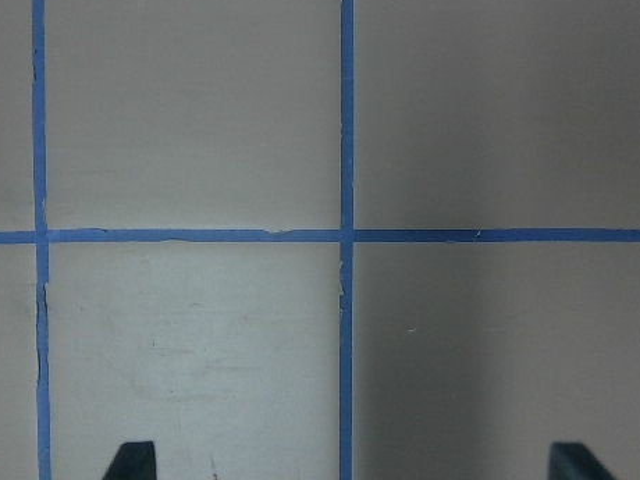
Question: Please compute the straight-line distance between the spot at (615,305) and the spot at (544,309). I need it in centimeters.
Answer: I get 5.4 cm.

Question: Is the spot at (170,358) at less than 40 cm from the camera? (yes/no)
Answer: No.

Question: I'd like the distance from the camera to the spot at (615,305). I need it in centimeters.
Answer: Estimated at 50.5 cm.

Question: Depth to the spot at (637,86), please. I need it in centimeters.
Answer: It's 49.5 cm away.

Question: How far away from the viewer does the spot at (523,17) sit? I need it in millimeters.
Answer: Approximately 492 mm.

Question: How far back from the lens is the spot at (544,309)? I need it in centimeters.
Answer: Roughly 50.5 cm from the viewpoint.

